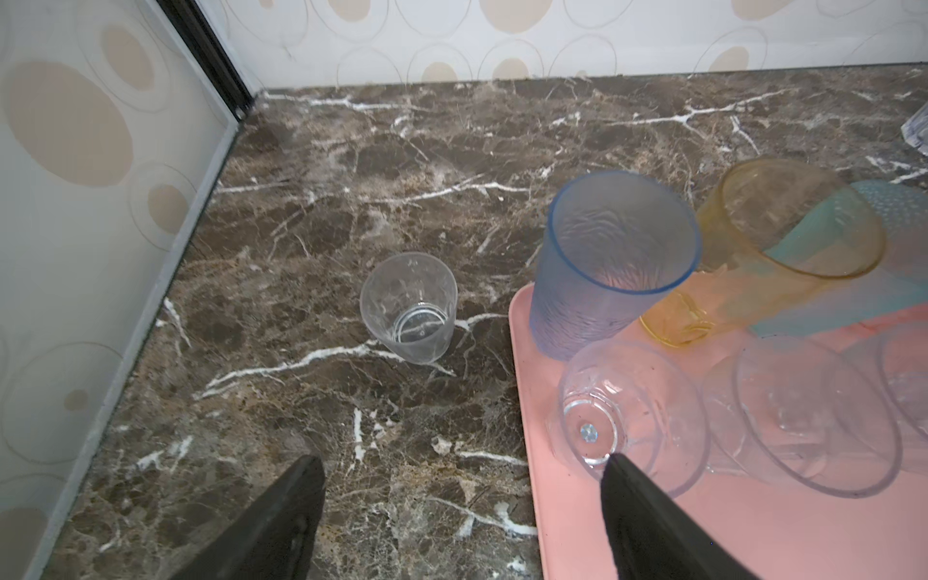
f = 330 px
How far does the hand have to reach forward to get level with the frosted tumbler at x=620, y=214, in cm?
14.6 cm
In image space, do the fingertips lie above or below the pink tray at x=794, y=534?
Above
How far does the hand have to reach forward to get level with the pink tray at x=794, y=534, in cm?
6.9 cm
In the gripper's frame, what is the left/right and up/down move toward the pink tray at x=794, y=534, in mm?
239 mm to the right and 161 mm down
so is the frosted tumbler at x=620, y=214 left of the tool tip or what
No
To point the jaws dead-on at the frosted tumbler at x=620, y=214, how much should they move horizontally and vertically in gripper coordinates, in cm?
10.6 cm to the right and 3.4 cm up
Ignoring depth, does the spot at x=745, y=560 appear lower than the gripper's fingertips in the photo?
Yes
